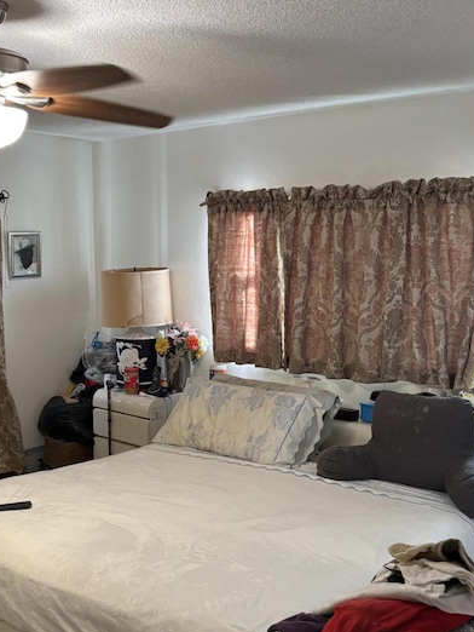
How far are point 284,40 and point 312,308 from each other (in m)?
1.93

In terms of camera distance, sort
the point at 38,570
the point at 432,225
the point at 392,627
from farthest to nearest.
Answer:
the point at 432,225 → the point at 38,570 → the point at 392,627

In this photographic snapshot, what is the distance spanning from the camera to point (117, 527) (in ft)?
10.1

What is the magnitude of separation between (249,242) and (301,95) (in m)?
1.06

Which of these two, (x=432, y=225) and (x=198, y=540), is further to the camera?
(x=432, y=225)

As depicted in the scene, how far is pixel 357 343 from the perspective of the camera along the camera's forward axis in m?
4.46

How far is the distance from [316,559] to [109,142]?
3798 millimetres

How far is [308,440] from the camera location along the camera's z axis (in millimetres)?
4156

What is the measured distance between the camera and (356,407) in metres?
4.57

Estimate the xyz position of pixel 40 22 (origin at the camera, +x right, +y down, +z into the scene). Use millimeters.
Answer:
(-668, -991, 2718)

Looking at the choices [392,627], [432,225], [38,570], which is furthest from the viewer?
[432,225]

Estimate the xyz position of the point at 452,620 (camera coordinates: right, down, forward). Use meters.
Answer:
(0.52, 0.73, 1.90)

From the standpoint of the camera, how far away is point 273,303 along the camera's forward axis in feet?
15.7

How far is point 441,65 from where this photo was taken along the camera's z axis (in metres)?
3.51

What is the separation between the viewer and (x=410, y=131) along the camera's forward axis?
169 inches

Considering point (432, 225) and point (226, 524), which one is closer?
point (226, 524)

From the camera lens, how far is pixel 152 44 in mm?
3048

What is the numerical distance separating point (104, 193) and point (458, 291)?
2.76 meters

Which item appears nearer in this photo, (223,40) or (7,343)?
(223,40)

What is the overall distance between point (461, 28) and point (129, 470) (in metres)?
2.45

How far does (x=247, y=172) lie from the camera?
4958 millimetres

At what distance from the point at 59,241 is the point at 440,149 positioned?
271 centimetres

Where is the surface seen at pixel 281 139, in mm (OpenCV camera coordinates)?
(255, -1033, 4791)
